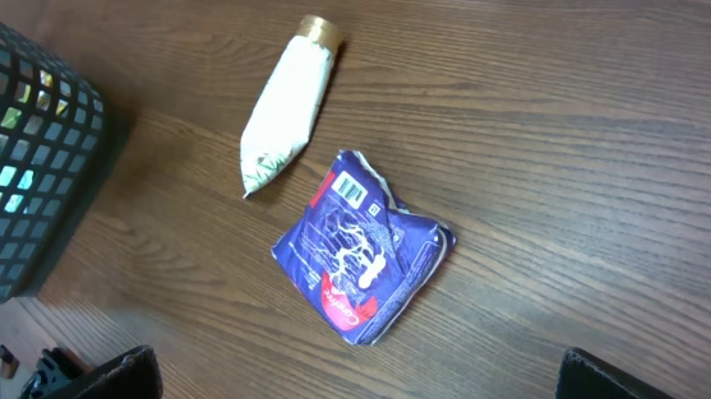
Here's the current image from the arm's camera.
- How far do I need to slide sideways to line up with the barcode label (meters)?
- 0.009m left
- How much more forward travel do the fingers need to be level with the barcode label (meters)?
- 0.267m
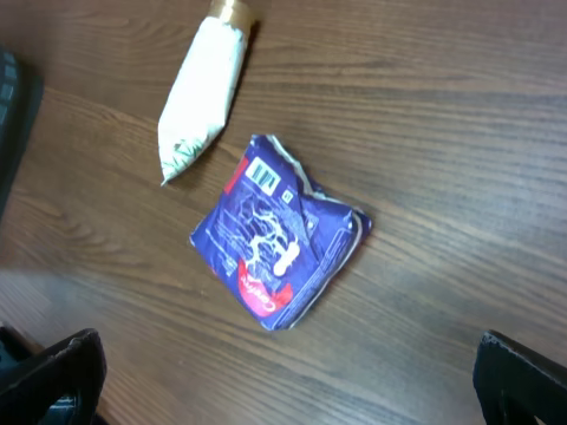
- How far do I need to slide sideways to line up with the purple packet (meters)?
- 0.011m left
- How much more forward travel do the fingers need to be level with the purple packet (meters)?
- 0.206m
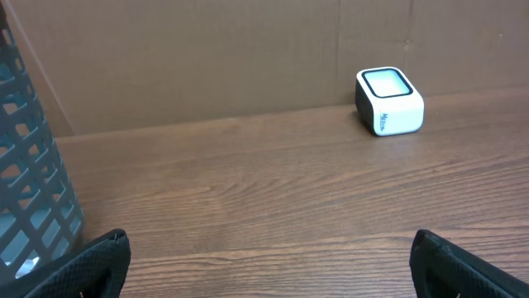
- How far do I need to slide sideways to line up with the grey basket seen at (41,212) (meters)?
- 0.213m left
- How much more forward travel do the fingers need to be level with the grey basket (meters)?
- 0.130m
